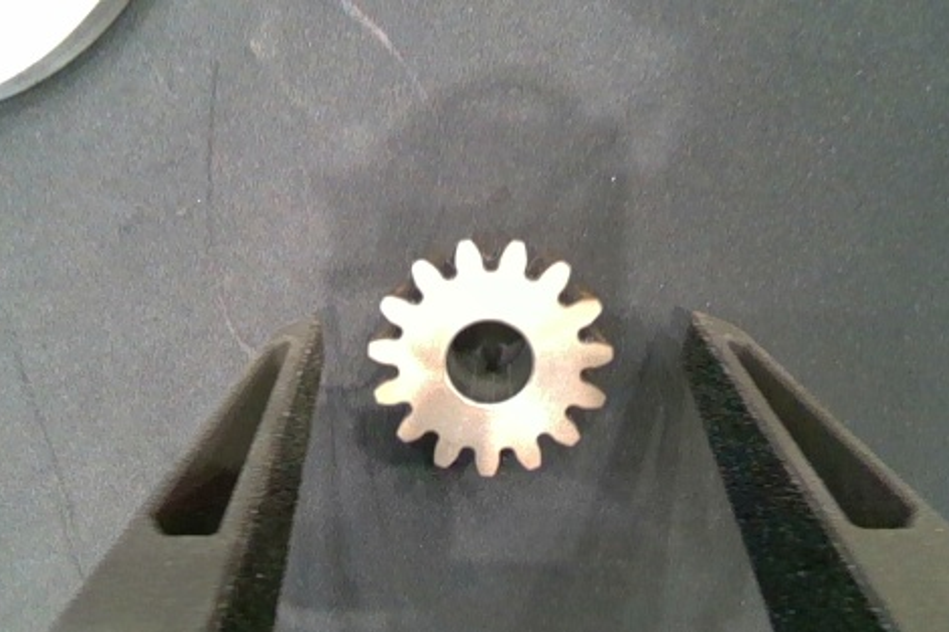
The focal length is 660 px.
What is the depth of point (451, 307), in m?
0.110
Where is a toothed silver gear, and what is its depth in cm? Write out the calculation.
Pixel: (485, 295)
Edges: (470, 242), (507, 446)
Apparent size = √((507 − 470)² + (446 − 242)²) = 207 px
Actual size ≈ 3.6 cm
Distance from the camera = focal length × actual size ÷ apparent size = 660 × 3.6 ÷ 207 = 11.5 cm
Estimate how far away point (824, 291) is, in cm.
13.0
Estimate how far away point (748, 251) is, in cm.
12.9
